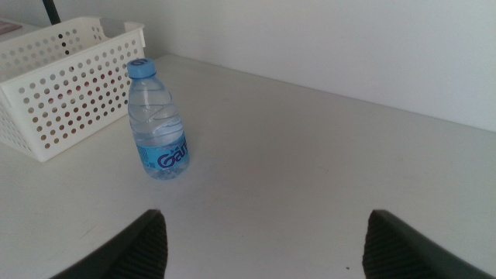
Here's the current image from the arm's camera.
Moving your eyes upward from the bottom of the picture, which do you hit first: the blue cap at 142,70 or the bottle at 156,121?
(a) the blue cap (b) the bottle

b

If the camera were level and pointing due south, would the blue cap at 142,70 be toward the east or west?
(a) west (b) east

b

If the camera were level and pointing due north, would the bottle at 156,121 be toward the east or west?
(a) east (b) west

b

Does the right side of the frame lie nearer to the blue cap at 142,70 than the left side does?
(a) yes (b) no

b

